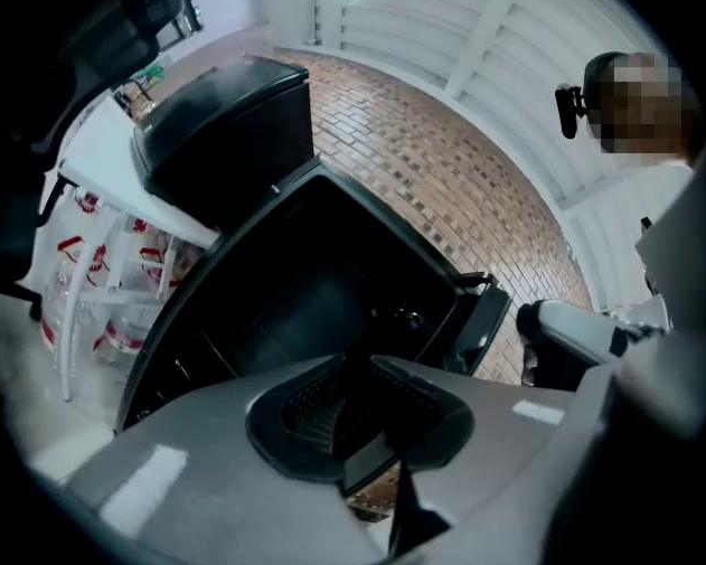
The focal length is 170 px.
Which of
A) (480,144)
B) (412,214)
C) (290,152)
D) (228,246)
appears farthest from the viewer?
(480,144)

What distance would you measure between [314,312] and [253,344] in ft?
0.74

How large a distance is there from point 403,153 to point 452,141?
0.40 metres

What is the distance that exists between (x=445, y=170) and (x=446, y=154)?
0.13 meters

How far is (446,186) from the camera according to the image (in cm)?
67.2

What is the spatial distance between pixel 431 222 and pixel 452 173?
34.7cm

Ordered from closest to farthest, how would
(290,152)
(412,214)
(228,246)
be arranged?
(228,246) < (290,152) < (412,214)

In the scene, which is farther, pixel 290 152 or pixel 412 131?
pixel 412 131

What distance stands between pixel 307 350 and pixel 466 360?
0.43 m

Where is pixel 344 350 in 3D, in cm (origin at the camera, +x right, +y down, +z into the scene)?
(-2.7, 20.9, 49.6)

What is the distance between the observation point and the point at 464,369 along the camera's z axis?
0.18m

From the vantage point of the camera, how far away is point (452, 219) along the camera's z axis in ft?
2.14

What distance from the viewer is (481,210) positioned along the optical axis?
2.222ft

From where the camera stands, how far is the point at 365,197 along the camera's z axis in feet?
0.81

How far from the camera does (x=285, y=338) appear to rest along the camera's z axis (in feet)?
1.59

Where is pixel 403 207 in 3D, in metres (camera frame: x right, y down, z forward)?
(0.206, -0.307, 0.638)

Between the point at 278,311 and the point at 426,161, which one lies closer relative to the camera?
the point at 278,311

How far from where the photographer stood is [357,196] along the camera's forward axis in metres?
0.25

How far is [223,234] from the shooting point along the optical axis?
21.7 cm

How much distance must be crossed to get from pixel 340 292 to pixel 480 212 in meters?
0.78

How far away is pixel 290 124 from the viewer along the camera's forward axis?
14.17 inches

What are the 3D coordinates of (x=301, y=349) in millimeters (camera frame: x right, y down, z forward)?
(-156, 205, 485)
